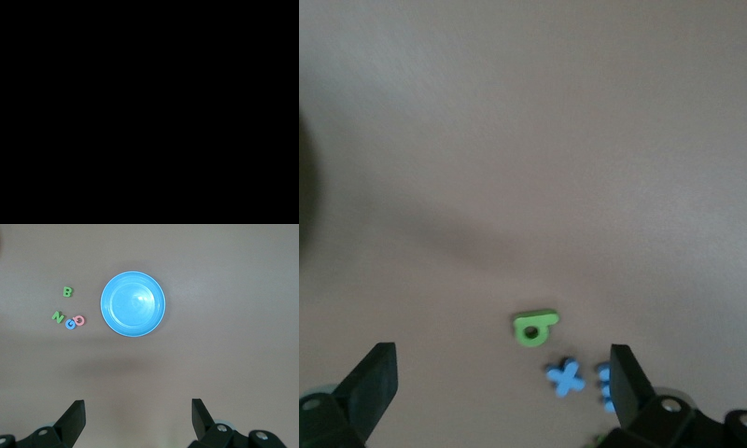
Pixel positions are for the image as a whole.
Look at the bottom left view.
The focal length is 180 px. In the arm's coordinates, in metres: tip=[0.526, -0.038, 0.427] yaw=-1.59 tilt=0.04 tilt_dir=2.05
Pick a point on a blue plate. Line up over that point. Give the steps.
Blue plate: at (133, 304)
Where the gripper would land: (150, 336)
Offset right in the picture ≈ -0.055 m
Offset up in the picture ≈ 0.107 m
Picture right, in the arm's axes = (cos(yaw), sin(yaw)) = (cos(-1.59), sin(-1.59)) = (-0.019, -1.000)
Picture up, in the arm's axes = (-sin(yaw), cos(yaw)) = (1.000, -0.019)
Move = offset right · picture right + offset up · picture up = -0.055 · (-0.019, -1.000) + 0.107 · (1.000, -0.019) = (0.108, 0.053) m
Goal = tip + move = (0.526, -0.038) + (0.108, 0.053) = (0.634, 0.015) m
Distance to move = √(0.108² + 0.053²) = 0.120 m
Lined up to begin with (within 0.02 m)? 0.120 ≥ 0.02, so no
